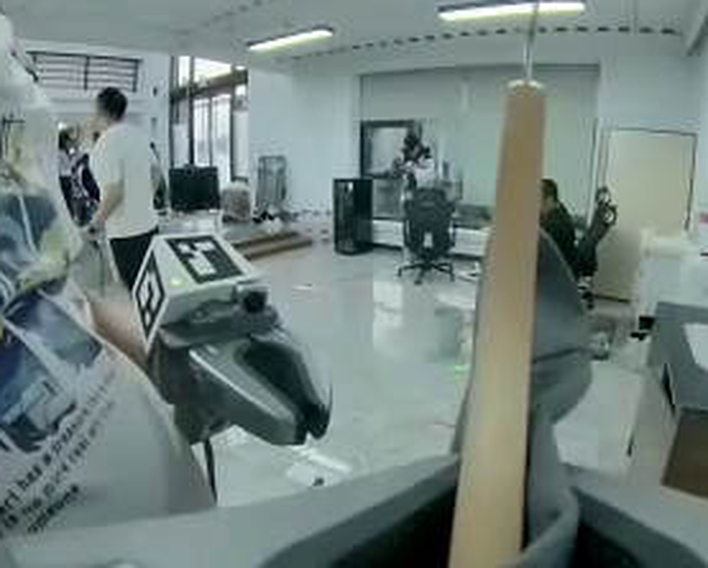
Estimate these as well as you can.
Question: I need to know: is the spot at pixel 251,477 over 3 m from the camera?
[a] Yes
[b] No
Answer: b

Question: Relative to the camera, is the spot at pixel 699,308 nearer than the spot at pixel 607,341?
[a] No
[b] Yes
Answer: b

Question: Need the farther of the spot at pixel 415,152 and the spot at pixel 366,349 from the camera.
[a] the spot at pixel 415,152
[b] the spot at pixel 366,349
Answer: a

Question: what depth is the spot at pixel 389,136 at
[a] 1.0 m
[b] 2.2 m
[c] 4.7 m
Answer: c

